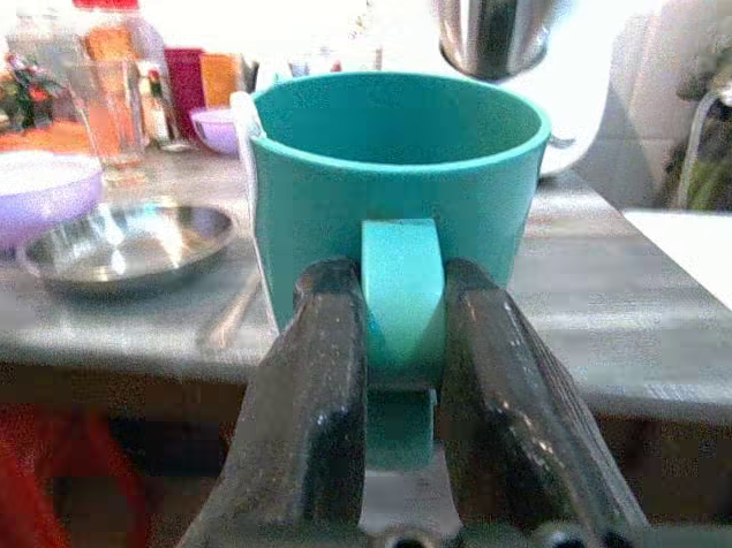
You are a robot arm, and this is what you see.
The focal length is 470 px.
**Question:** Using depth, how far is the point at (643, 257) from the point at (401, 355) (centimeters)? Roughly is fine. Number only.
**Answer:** 41

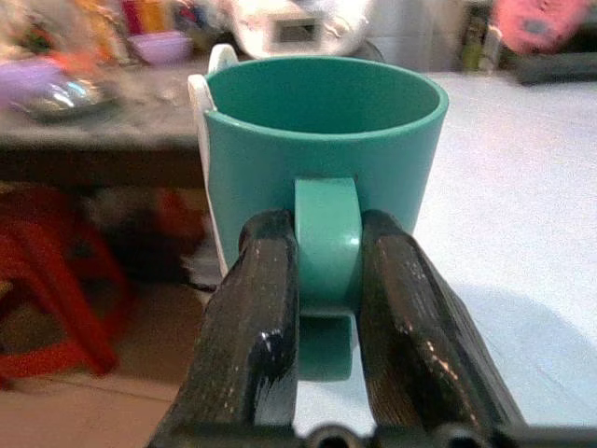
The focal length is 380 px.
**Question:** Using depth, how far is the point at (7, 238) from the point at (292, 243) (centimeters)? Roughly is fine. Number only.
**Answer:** 100

